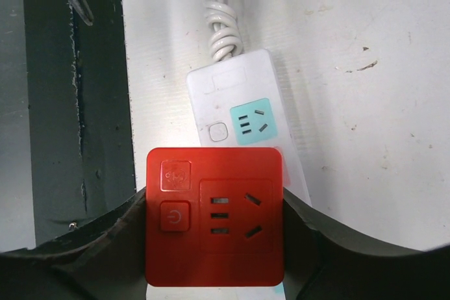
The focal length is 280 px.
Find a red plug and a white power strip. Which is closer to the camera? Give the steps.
Red plug: at (215, 189), depth ≈ 11.5 cm
White power strip: at (236, 97), depth ≈ 23.7 cm
Compare the depths: 11.5 < 23.7
Closer to the camera: red plug
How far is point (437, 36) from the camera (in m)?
0.23
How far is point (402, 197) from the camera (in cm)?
23.5
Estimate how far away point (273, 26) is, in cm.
26.3
